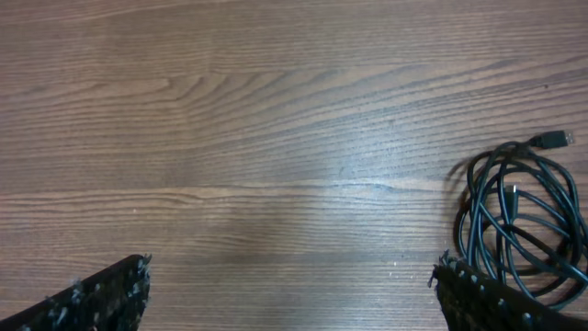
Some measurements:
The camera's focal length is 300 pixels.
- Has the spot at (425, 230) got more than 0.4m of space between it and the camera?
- No
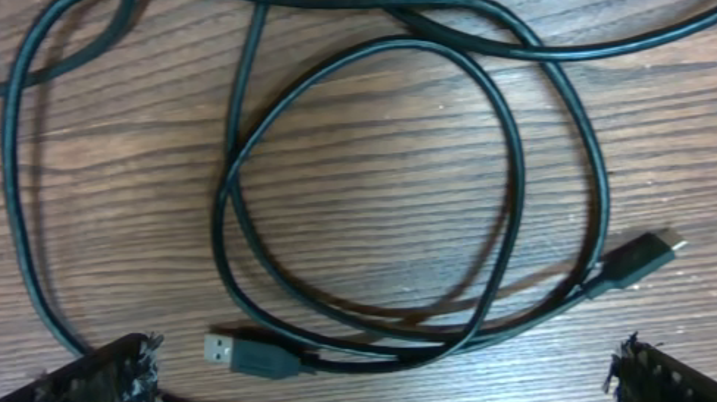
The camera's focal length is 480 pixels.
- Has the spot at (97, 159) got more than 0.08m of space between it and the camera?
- Yes
